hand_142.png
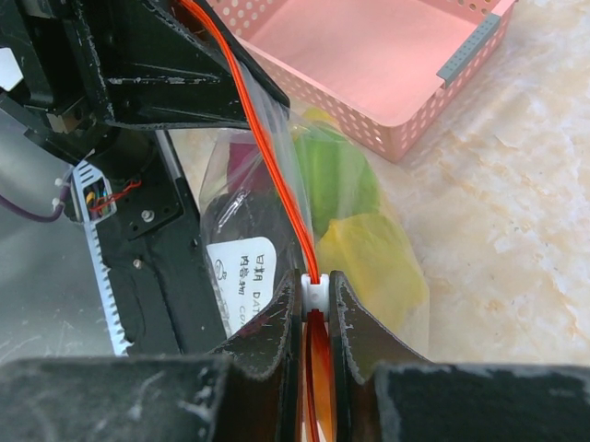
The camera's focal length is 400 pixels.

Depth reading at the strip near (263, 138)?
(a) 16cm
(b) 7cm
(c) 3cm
a
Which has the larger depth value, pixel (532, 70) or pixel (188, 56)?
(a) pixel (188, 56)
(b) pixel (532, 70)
b
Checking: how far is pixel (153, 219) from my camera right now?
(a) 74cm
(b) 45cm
b
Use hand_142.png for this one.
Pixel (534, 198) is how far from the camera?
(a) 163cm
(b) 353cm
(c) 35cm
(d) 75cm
c
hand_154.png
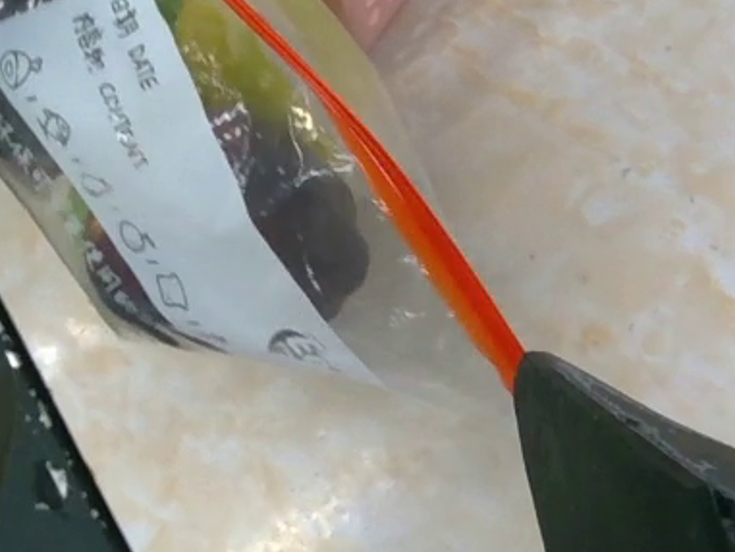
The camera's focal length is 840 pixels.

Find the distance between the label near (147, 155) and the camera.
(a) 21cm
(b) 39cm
a
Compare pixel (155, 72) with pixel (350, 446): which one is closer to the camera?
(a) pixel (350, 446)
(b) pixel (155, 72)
b
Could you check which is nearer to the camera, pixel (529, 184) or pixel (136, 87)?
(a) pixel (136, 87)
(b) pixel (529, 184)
a
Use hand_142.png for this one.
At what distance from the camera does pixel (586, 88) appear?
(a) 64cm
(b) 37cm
b
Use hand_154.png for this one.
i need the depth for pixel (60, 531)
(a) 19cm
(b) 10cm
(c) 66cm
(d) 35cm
d
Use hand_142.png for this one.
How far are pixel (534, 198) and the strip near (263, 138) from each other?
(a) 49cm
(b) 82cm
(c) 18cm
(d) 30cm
d
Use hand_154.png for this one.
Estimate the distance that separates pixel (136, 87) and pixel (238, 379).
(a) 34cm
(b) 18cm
b
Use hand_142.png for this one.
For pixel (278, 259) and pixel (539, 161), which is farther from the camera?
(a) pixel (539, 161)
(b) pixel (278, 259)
a
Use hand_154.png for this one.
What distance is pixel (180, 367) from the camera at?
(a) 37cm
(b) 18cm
a
